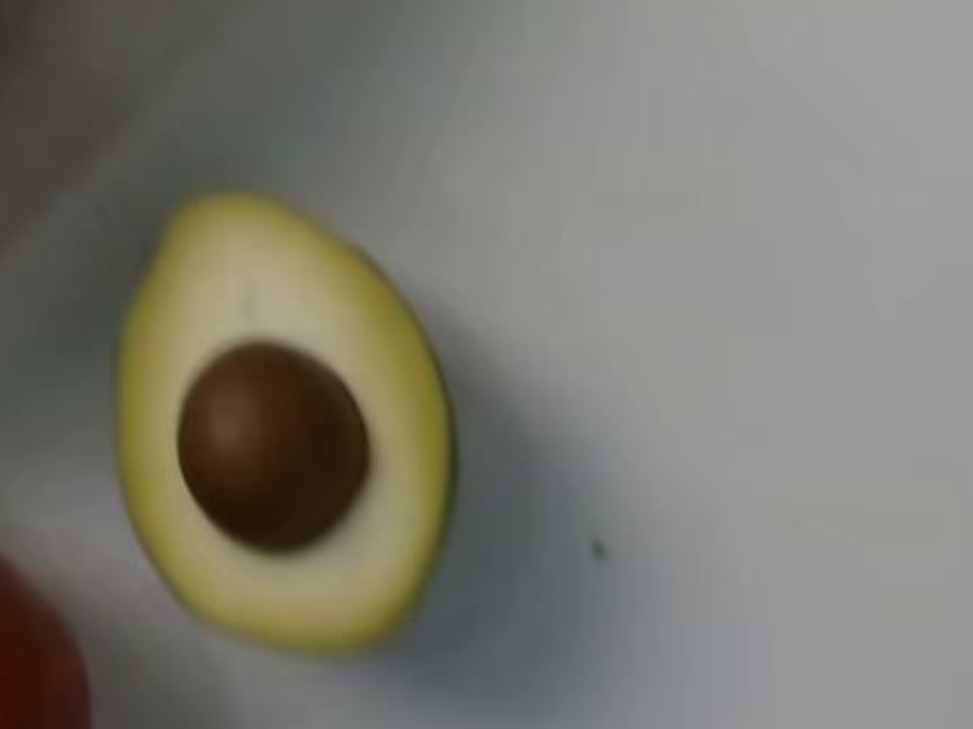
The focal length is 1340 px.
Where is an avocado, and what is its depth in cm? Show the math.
Location: (282, 403)
Opposite edges: (285, 204), (285, 645)
Size in the image = 645 - 204 = 441 px
True size ≈ 8.3 cm
Depth = focal length * true size / size in the image = 1340 * 8.3 / 441 = 25.2 cm
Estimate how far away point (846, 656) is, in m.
0.288
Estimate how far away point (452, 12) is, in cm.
29.3
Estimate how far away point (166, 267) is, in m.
0.249
